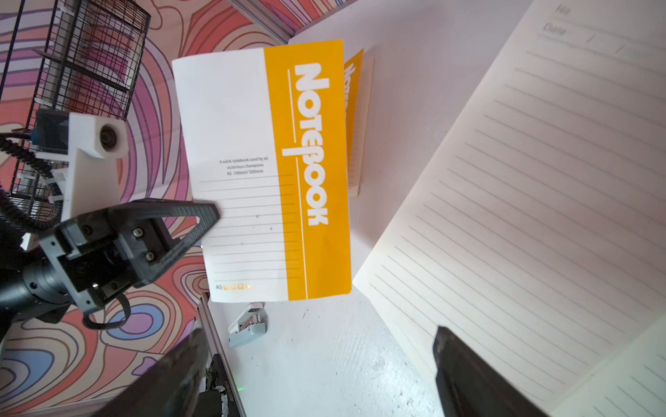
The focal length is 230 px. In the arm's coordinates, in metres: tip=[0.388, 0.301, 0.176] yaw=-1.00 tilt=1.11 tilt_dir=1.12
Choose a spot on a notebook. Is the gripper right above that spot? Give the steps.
Notebook: pixel (262, 105)
Going straight down, the gripper lands at: (426, 332)
Gap right in the picture ~ -0.067 m
Gap up in the picture ~ 0.162 m
Picture right, in the arm's axes = (cos(yaw), sin(yaw)) = (cos(-1.00), sin(-1.00)) = (0.540, -0.841)
Picture up, in the arm's axes = (-sin(yaw), cos(yaw)) = (0.841, 0.540)
Move = gap right * picture right + gap up * picture up = -0.067 * (0.540, -0.841) + 0.162 * (0.841, 0.540) = (0.100, 0.144) m
New position = tip + move = (0.388, 0.301) + (0.100, 0.144) = (0.488, 0.445) m
Distance to move = sqrt(0.100**2 + 0.144**2) = 0.175 m
Lined up (within 0.02 m)? 0.175 >= 0.02, so no
